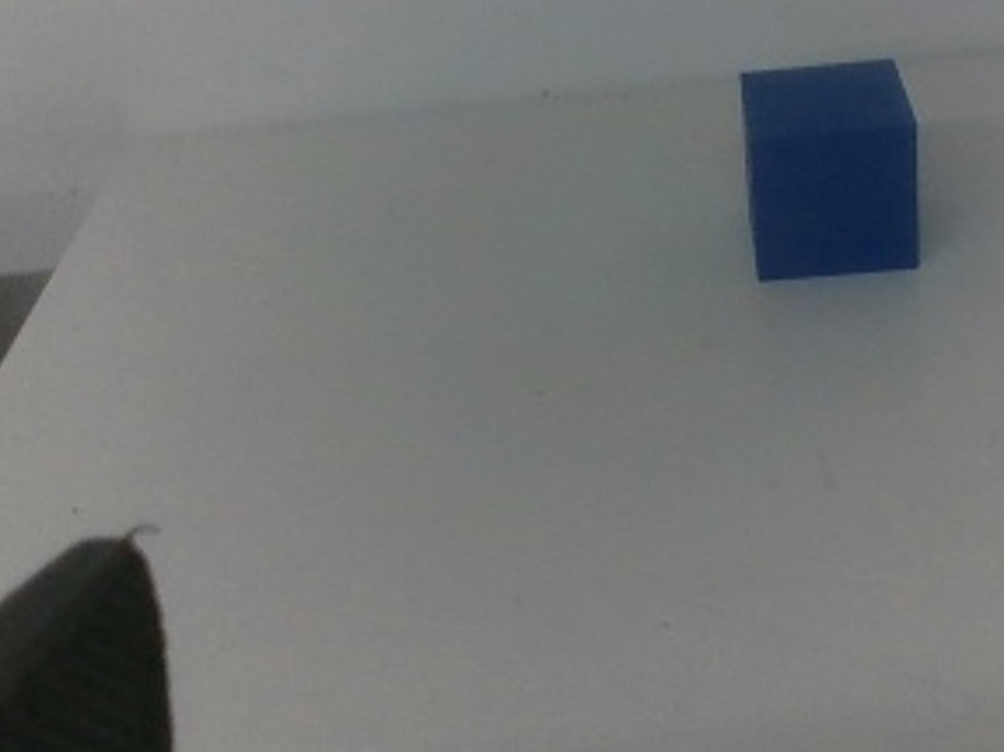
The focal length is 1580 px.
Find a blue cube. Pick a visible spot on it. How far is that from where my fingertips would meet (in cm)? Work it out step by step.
Where the fingertips would meet: at (661, 623), depth ≈ 11.9 cm
Blue cube: at (830, 173), depth ≈ 49.1 cm
Ahead = object depth − fingertip depth = 49.1 − 11.9 = 37.2 cm
Right of the fingertips ≈ 6.4 cm
Down from the fingertips ≈ -5.0 cm
Distance = √(ahead² + right² + down²) = √(37.2² + 6.4² + (-5.0)²) = 38.1 cm
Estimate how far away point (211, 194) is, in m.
0.62
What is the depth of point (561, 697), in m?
0.37
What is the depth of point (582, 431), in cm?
46.1
